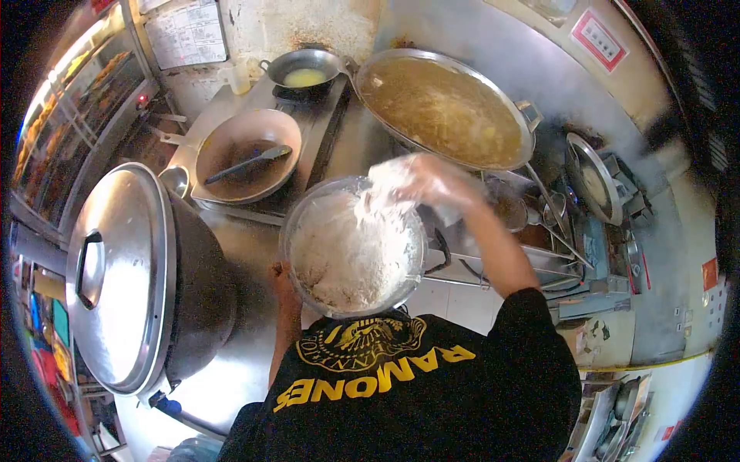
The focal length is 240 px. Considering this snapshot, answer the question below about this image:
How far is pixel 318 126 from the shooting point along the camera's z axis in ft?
2.403

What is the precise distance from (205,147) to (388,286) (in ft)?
2.173

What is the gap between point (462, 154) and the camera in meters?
0.537

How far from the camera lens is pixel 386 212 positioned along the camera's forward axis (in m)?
0.401

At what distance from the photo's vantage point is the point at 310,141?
701mm

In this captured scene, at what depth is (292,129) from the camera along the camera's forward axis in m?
0.593

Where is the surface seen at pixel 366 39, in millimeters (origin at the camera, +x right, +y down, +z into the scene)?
(-25, -739, 713)

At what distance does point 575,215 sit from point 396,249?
3.068 ft

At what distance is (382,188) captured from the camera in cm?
38.4

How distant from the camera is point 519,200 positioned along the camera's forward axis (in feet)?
2.735

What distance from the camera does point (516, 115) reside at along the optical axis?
649mm

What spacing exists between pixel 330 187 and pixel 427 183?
35.9 centimetres

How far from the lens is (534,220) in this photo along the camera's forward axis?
2.698 feet

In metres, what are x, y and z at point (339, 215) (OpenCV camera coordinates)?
(-0.100, -0.035, 0.696)

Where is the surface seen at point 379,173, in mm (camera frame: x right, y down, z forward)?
(11, -88, 380)
